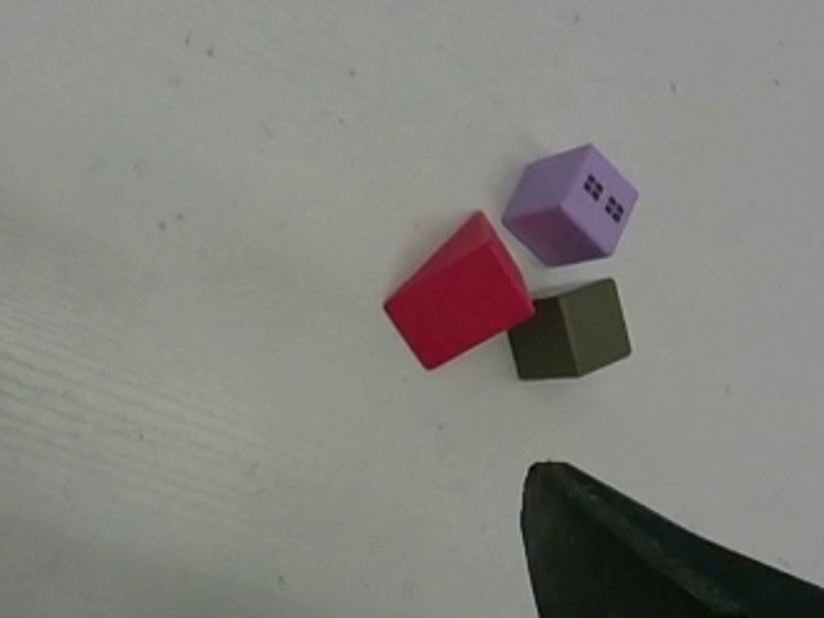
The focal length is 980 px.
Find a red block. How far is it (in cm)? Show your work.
Location: (458, 292)
Endpoints: (432, 254), (483, 344)
Size in pixels = √((483 - 432)² + (344 - 254)²) = 103 px
Physical size ≈ 3.4 cm
Distance from the camera = focal length · physical size / size in pixels = 980 · 3.4 / 103 = 32.3 cm
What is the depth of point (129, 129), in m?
0.285
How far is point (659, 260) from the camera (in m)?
0.398
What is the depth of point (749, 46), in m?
0.438
